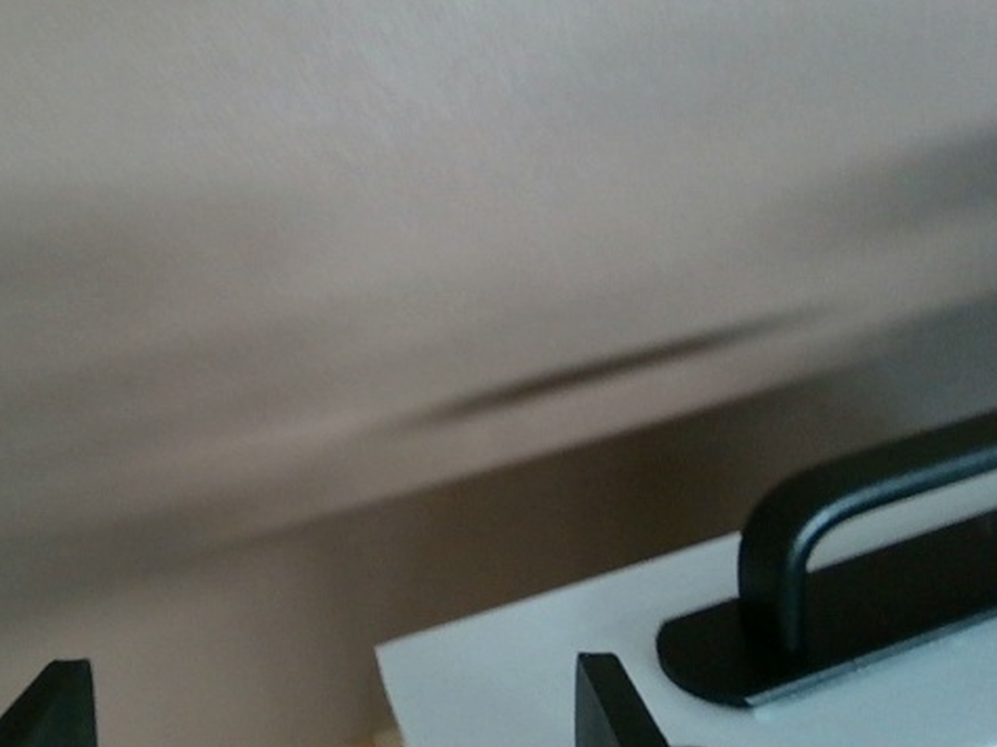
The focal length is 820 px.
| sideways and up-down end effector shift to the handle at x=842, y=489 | 3.9 in to the right, 1.5 in up |
